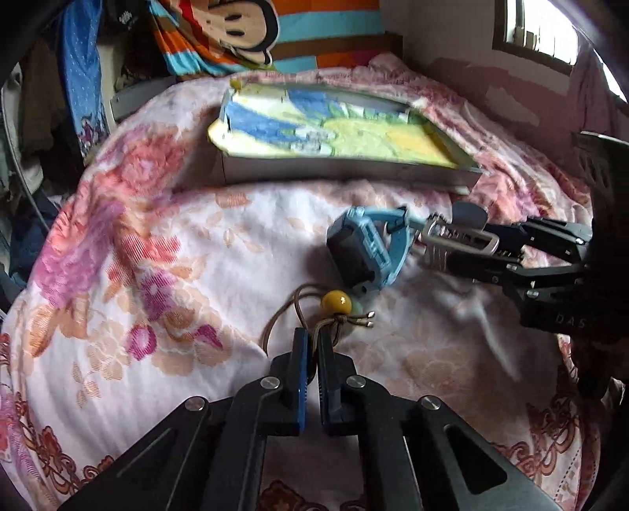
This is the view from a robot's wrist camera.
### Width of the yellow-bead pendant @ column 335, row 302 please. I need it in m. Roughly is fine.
0.02 meters

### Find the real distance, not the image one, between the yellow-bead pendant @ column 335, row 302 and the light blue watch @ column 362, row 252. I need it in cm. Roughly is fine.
3 centimeters

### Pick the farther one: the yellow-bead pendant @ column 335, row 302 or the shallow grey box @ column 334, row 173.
The shallow grey box

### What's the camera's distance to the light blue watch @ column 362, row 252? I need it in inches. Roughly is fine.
6 inches

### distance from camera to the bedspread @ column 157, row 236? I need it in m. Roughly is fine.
0.15 meters

